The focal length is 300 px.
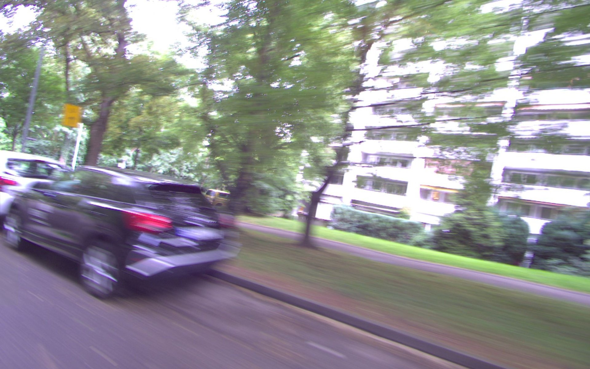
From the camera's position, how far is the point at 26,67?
57.6 feet

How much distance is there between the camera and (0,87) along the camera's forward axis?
1601 centimetres

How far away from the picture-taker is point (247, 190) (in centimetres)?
1061

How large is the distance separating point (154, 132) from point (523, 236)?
24.9m

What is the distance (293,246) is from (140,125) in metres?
17.6

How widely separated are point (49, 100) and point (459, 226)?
2499 centimetres

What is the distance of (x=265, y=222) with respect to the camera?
15866 millimetres

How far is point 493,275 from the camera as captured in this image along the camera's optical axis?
32.7ft

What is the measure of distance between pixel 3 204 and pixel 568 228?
2427 cm

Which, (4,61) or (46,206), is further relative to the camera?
(4,61)

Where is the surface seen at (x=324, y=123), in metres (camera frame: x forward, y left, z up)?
(7.46, -0.69, 1.63)

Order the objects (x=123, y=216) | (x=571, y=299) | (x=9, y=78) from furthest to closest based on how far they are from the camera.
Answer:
(x=9, y=78) > (x=571, y=299) > (x=123, y=216)

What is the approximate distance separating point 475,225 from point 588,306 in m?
12.2

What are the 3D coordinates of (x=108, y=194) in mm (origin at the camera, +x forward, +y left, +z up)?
(3957, 2447, -18)

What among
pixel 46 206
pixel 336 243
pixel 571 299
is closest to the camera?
pixel 46 206

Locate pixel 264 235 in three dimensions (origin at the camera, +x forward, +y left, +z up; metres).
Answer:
(11.26, 1.17, -1.52)

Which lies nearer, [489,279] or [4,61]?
[4,61]

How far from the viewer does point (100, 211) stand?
12.1 ft

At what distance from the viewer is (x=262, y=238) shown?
32.8 ft

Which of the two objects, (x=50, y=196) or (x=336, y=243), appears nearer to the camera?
(x=50, y=196)

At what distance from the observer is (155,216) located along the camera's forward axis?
3.53 m

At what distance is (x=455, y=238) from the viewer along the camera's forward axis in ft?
60.6

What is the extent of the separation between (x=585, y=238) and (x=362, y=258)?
15.5m
